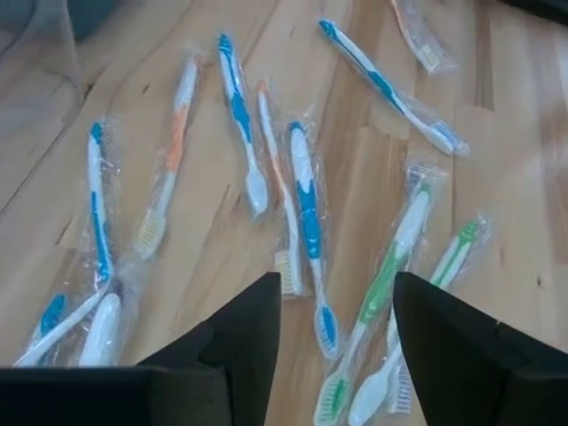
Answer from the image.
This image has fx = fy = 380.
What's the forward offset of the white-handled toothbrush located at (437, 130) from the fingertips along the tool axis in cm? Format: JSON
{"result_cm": 26.3}
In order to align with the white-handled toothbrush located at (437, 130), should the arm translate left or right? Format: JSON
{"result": "right"}
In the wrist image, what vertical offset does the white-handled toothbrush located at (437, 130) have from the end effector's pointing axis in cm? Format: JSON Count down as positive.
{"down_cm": -0.9}
